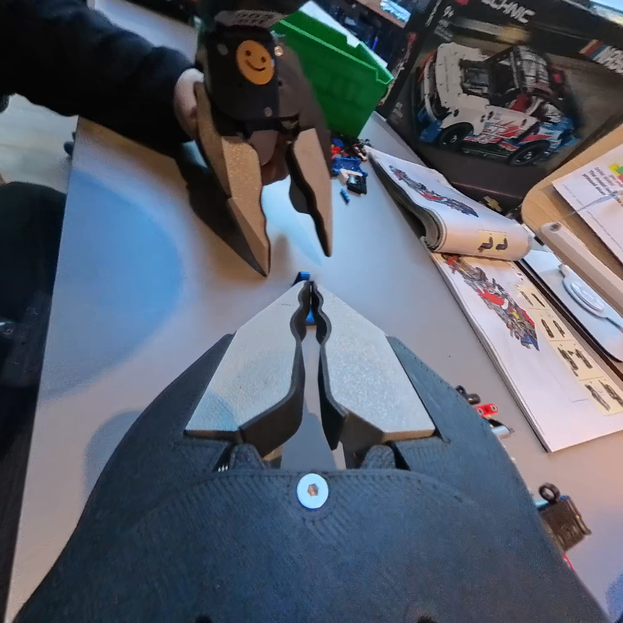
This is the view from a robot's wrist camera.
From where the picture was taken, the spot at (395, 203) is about 405 millimetres away.
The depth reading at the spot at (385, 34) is 2694 millimetres.
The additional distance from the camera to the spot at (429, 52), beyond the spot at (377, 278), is 261 millimetres.
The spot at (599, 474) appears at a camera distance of 235 millimetres.
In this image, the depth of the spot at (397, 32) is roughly 2583 millimetres.
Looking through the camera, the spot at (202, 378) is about 78 millimetres away.
